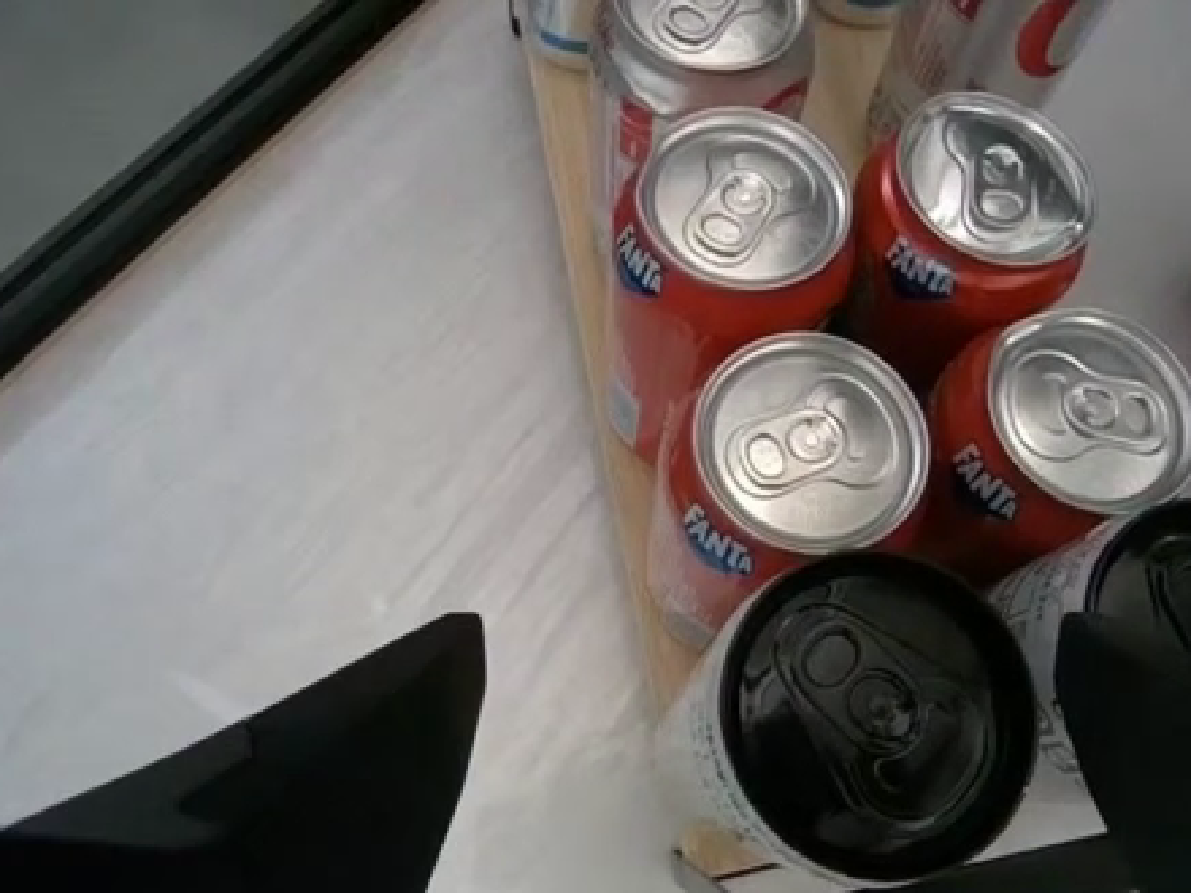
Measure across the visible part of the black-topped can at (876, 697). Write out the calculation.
Physical span ≈ 5.6 cm
Endpoints: (785, 863), (946, 571)
Span in pixels = √((946 − 785)² + (863 − 571)²) = 333 px
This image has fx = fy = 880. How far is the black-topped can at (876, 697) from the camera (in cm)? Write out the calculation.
Distance from the camera = focal length × physical span ÷ span in pixels = 880 × 5.6 ÷ 333 = 14.8 cm
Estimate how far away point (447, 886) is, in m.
0.308
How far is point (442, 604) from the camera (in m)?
0.339
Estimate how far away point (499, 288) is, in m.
0.386
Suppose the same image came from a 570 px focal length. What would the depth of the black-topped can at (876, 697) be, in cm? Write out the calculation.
Distance from the camera = focal length × physical span ÷ span in pixels = 570 × 5.6 ÷ 333 = 9.6 cm
